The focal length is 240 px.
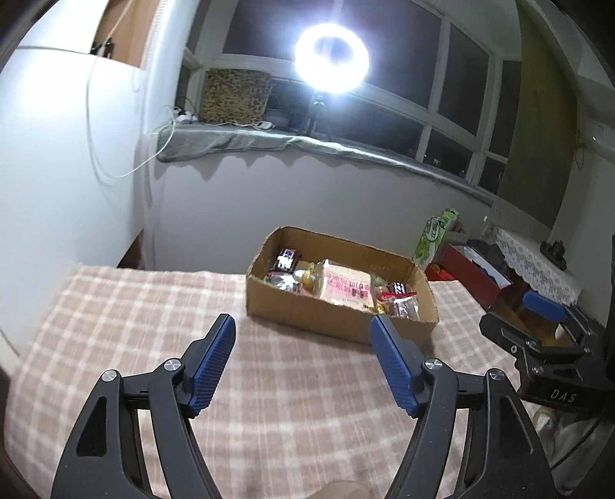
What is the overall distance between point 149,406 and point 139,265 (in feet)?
2.77

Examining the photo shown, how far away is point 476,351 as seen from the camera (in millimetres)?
301

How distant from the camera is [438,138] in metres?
1.50

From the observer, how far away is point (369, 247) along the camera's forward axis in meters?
0.41

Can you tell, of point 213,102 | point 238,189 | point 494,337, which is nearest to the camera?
point 494,337

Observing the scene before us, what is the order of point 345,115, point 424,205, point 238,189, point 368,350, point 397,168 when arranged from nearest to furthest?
point 368,350 → point 238,189 → point 397,168 → point 424,205 → point 345,115

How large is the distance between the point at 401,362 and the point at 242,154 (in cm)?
69.5

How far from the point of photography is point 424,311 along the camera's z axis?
318mm

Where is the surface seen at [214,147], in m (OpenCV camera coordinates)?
(-0.255, -0.311, 0.599)

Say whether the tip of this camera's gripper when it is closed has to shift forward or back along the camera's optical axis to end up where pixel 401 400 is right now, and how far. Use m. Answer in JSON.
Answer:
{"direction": "back", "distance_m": 0.063}

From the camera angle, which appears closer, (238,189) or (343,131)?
(238,189)

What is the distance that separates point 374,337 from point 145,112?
30.97 inches

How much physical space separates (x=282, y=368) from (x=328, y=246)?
0.23 metres

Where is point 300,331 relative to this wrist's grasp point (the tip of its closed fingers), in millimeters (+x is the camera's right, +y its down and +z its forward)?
(-4, 66, 172)

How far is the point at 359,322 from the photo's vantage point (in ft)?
0.89

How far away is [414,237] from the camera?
95.8 centimetres

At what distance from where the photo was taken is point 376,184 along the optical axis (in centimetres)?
78.8

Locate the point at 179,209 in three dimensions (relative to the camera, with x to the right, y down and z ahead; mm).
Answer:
(-399, -148, 679)

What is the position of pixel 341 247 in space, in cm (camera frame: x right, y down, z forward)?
(6.7, -1.3, 41.7)

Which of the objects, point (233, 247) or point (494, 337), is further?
point (233, 247)

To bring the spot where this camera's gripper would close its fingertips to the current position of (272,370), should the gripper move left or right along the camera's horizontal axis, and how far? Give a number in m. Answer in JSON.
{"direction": "left", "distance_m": 0.035}

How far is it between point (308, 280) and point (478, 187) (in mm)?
2242

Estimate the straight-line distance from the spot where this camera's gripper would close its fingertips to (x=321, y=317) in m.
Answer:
0.16

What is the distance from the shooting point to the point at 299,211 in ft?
2.56

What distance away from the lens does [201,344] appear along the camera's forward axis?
0.279ft

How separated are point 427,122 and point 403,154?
34.6 centimetres
